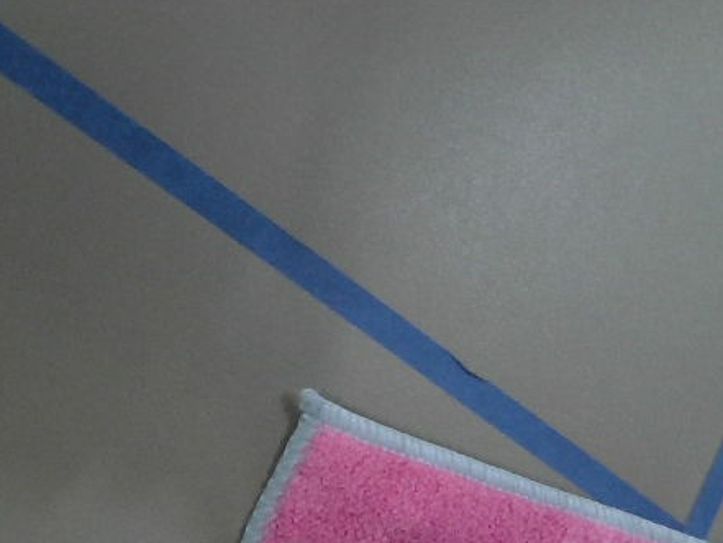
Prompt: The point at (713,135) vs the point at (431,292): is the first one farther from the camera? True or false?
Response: true

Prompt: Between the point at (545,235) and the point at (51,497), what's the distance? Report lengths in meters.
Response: approx. 0.155 m

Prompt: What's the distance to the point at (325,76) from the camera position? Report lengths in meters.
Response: approx. 0.210 m

